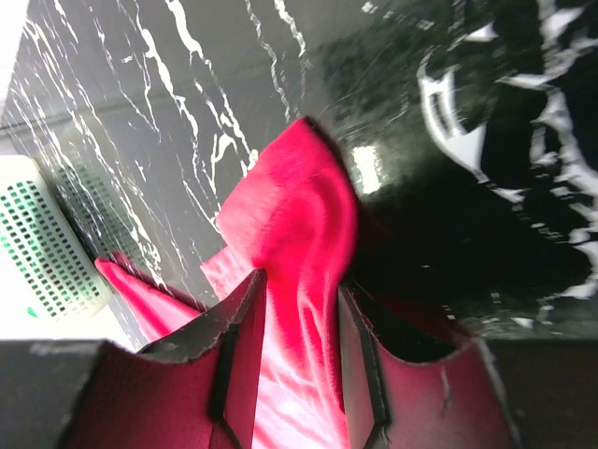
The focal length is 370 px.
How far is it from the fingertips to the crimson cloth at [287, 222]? 2.4 cm
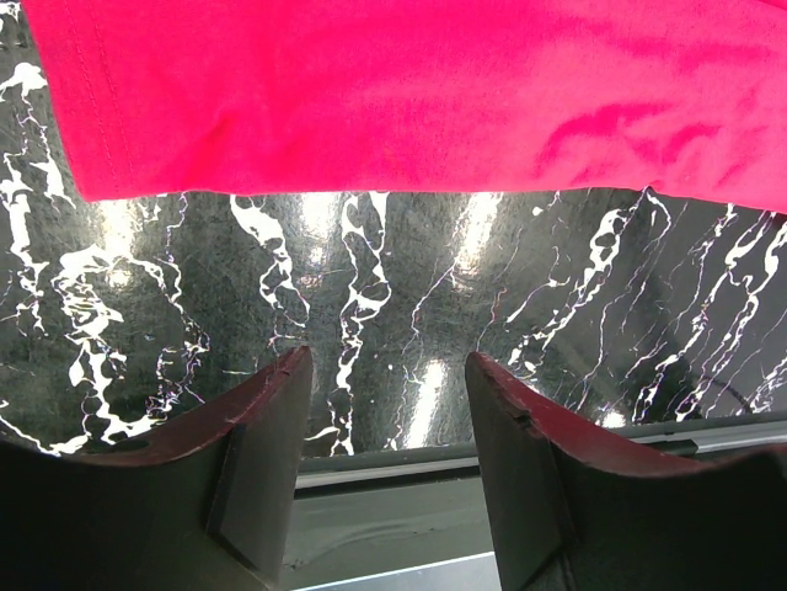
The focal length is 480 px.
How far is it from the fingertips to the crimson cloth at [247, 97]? 12.5 cm
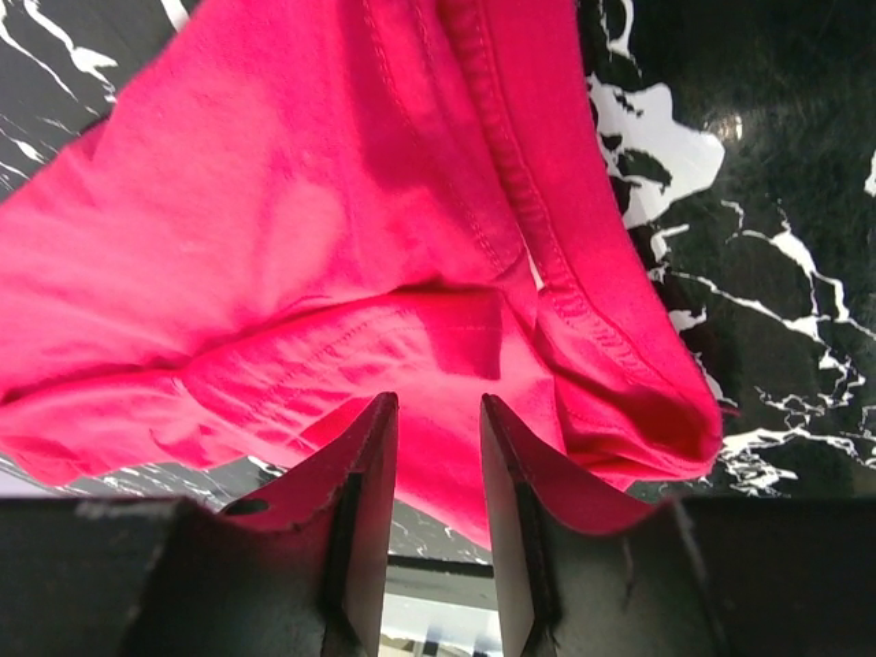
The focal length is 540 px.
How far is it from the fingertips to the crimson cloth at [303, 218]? 6.6 cm
